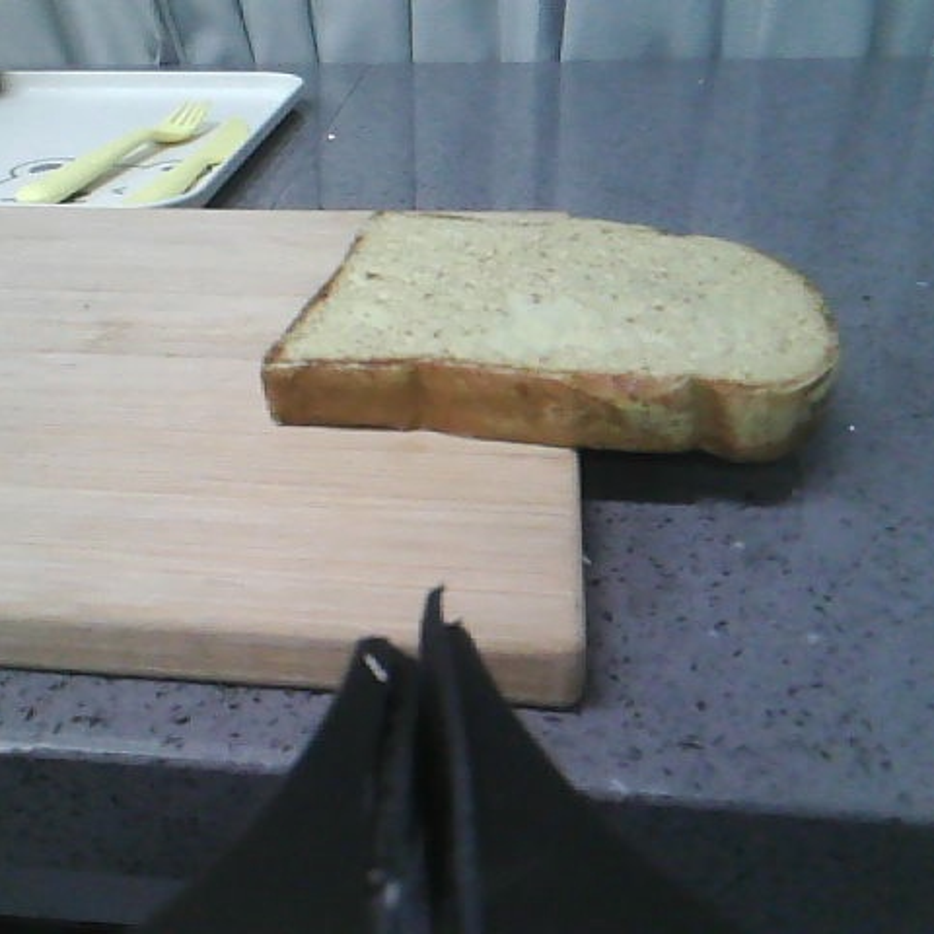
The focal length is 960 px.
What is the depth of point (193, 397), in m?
0.264
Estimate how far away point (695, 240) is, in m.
0.307
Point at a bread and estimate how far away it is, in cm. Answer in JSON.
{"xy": [559, 331], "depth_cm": 25.3}
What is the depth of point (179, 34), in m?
0.734
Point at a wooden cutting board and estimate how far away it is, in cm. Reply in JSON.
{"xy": [74, 427], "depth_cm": 25.2}
